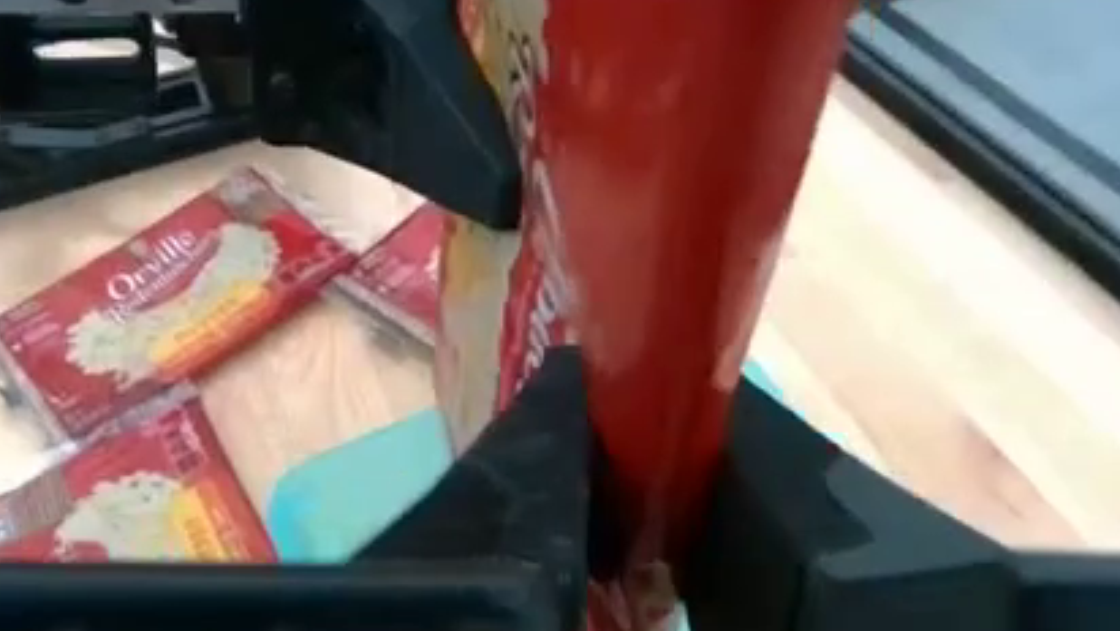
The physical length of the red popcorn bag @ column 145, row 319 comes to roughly 16.1 cm.
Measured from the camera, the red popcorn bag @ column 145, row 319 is 43.9 cm away.
